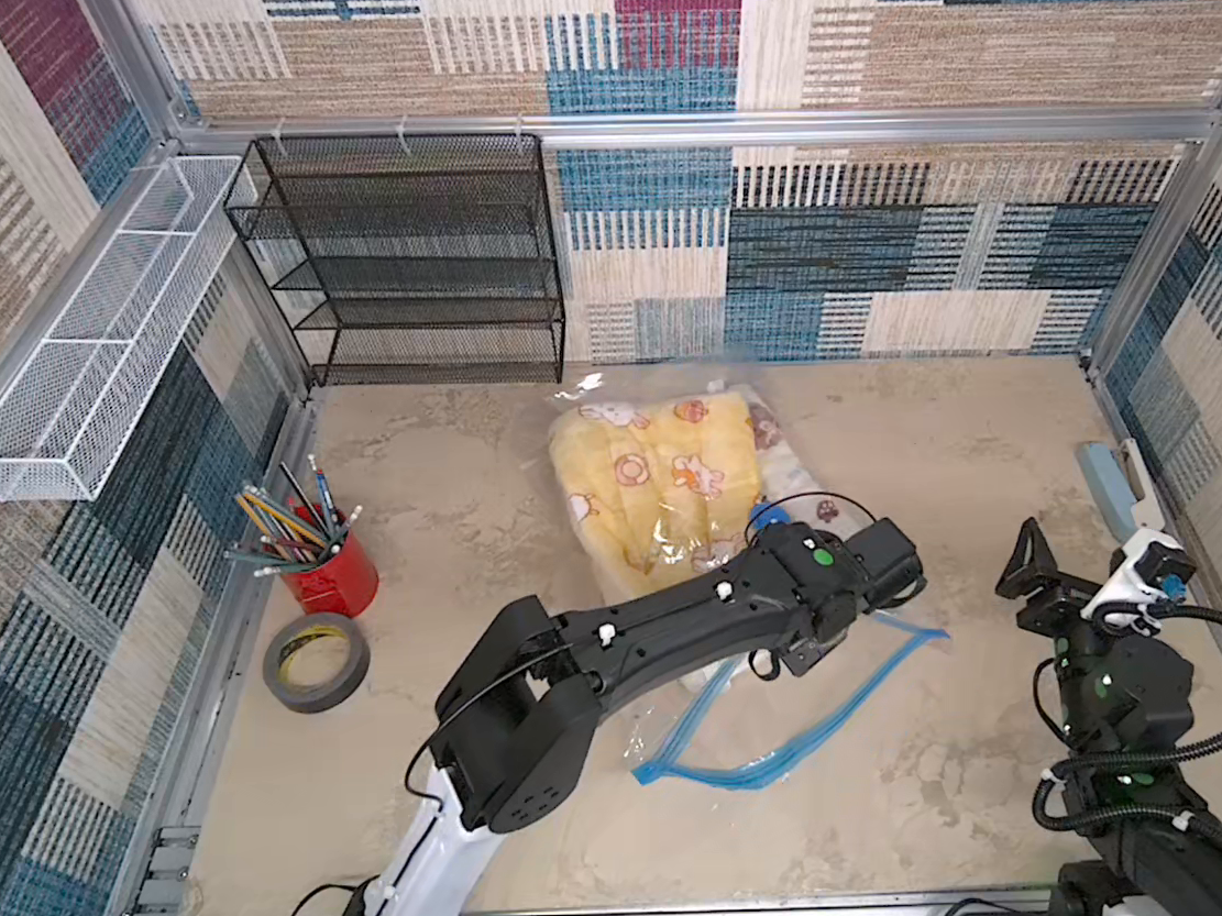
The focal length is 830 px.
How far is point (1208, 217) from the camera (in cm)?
101.6
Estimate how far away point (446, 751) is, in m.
0.546
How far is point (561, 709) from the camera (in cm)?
48.5
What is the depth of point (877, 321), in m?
1.220
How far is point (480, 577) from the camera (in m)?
1.015
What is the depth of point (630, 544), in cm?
94.0
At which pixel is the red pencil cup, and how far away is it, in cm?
(354, 583), 96.5 cm
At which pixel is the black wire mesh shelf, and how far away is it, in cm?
(381, 252), 110.7 cm
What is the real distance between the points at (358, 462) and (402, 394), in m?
0.130
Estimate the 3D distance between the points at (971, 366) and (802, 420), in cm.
29.2
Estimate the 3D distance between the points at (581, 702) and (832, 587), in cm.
21.4
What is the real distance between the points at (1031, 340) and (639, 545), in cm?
70.1
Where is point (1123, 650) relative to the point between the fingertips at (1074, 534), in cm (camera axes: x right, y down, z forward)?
-4.7, 6.9, -17.4
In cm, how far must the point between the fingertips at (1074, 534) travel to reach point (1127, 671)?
20.8
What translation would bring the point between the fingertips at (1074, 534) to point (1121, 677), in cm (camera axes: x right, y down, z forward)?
-5.6, 8.7, -18.8
